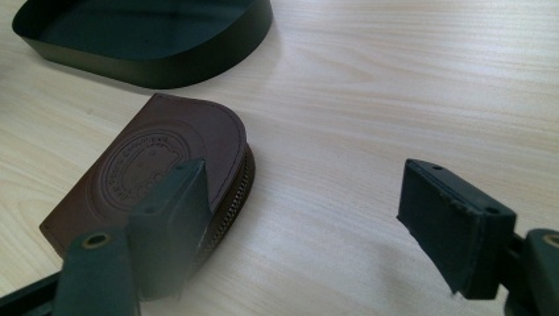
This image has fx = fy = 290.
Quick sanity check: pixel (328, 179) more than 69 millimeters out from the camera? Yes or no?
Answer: Yes.
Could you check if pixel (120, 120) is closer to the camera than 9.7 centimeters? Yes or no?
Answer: No.
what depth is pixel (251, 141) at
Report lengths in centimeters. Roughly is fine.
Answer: 18 centimeters.
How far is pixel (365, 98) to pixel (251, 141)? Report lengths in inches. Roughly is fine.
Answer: 3 inches.
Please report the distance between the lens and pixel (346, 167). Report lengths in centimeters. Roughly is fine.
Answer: 16 centimeters.
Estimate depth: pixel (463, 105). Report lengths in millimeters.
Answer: 167 millimeters.
